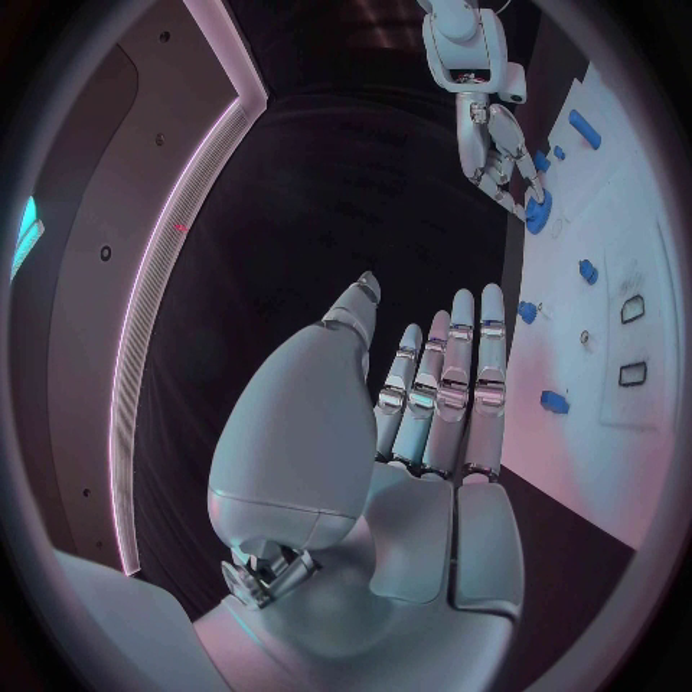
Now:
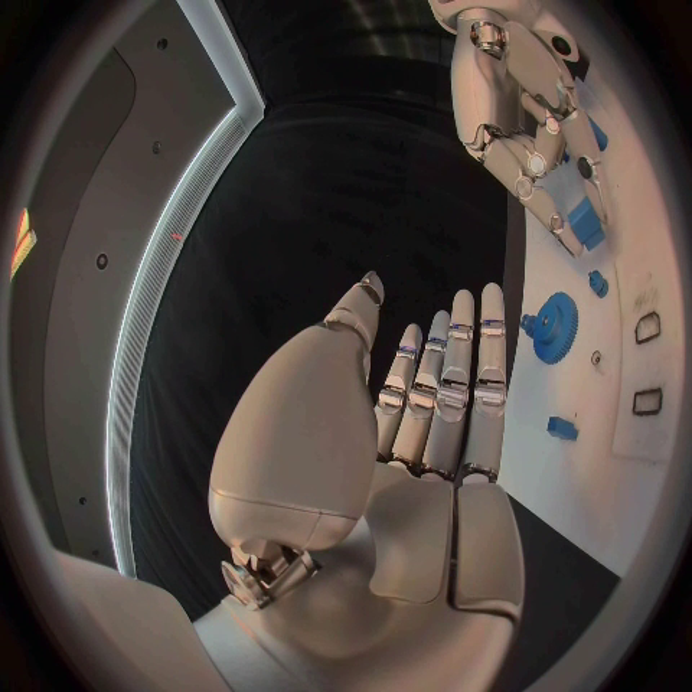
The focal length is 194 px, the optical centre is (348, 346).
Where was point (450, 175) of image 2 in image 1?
[452, 167]
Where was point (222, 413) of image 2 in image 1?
[227, 401]
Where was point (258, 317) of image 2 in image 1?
[263, 307]
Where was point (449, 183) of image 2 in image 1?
[451, 176]
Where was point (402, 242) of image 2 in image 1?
[405, 234]
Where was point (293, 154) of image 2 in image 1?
[296, 146]
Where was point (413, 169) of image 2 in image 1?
[415, 161]
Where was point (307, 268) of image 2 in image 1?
[311, 258]
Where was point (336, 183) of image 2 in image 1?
[339, 175]
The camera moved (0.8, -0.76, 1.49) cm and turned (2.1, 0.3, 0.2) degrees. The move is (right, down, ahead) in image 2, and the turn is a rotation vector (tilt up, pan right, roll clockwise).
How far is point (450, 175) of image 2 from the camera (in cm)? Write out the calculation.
Same point in image 1: (452, 167)
Lens distortion: too large to triangulate
Estimated depth ≈ 58.6 cm
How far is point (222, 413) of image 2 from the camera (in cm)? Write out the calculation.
Same point in image 1: (227, 401)
Lens distortion: too large to triangulate
Estimated depth ≈ 59.8 cm
